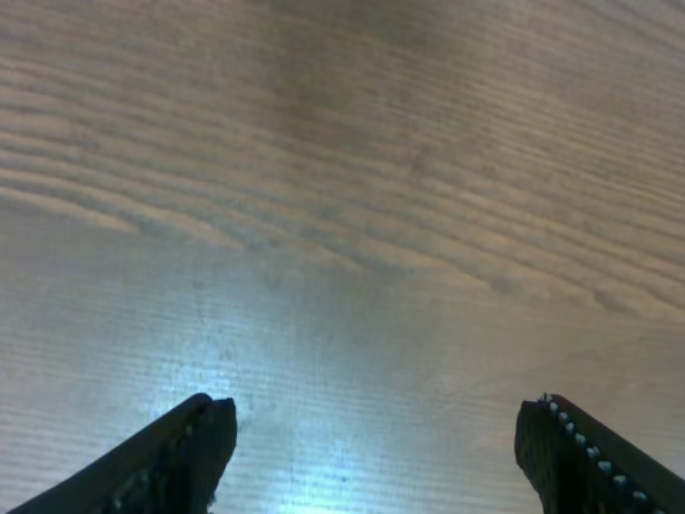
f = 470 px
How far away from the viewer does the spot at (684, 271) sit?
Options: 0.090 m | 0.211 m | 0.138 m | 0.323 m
0.323 m
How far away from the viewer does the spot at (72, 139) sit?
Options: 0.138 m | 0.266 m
0.266 m
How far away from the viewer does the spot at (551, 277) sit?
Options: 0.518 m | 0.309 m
0.309 m
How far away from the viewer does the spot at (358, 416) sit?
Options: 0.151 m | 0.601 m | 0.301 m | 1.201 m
0.301 m
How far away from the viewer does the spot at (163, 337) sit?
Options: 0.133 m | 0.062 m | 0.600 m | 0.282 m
0.282 m
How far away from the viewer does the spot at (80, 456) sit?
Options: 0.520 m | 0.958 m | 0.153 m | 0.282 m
0.282 m
